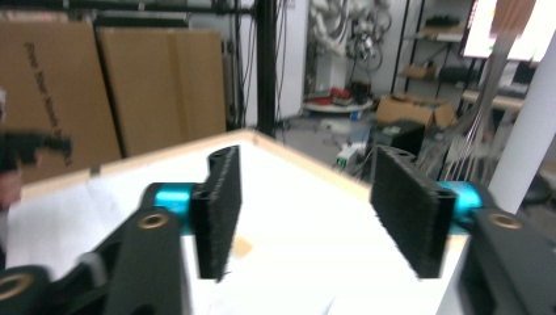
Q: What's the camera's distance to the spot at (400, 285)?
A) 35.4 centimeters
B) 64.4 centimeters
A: A
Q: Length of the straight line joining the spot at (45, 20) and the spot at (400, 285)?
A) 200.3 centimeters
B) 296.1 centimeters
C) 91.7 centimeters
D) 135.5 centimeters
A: A
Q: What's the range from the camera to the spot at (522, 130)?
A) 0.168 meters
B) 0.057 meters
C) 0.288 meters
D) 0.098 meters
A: A
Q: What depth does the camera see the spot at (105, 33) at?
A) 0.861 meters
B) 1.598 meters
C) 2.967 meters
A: B
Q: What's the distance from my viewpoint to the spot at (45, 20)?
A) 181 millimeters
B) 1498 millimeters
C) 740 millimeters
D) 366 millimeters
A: B
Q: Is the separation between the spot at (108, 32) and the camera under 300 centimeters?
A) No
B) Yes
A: B
